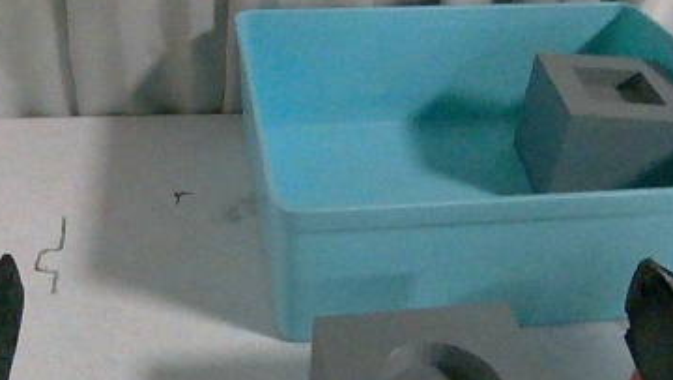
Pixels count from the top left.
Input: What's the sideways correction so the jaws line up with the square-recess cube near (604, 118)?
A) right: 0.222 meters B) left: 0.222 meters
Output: A) right: 0.222 meters
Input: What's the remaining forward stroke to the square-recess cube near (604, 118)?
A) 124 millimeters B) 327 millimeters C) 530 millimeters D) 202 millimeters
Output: B) 327 millimeters
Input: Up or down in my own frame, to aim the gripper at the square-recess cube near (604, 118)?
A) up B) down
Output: B) down
